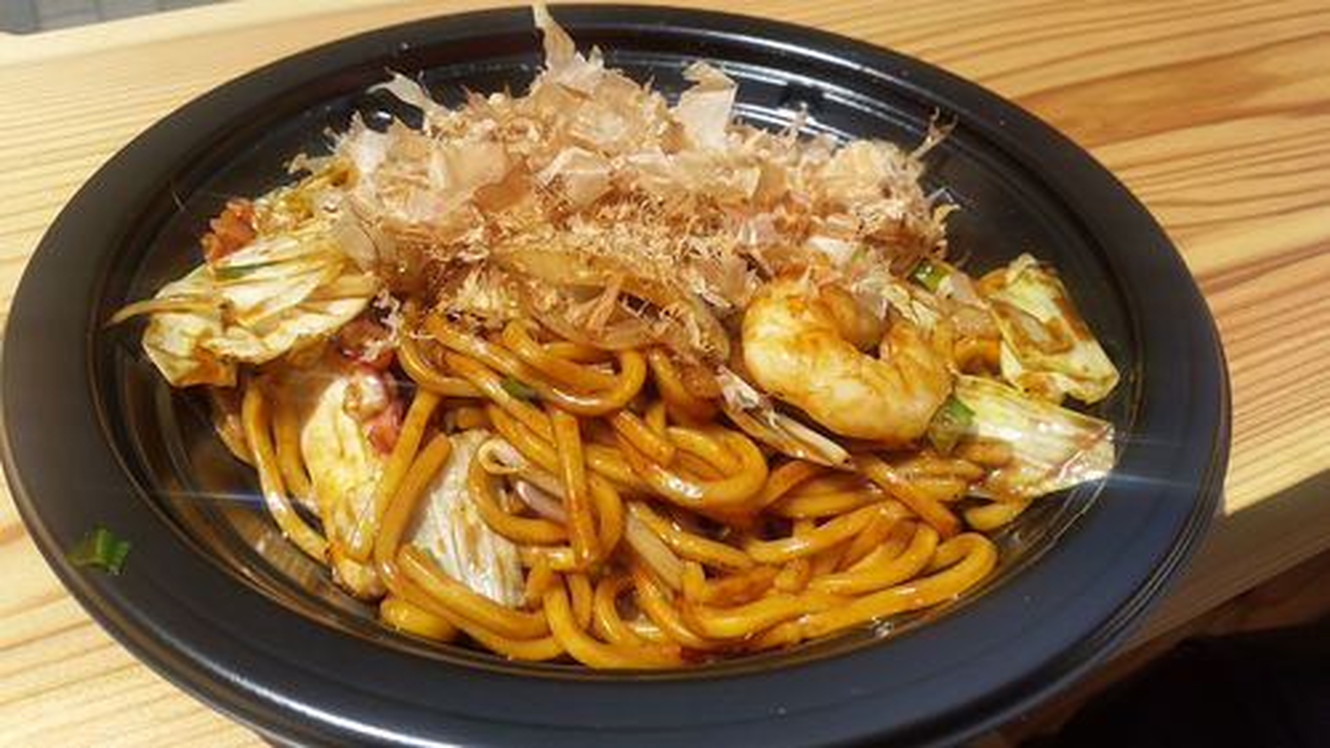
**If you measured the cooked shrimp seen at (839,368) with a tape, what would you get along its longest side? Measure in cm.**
Around 3.9 centimeters long.

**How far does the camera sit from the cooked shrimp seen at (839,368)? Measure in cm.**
About 34.8 centimeters.

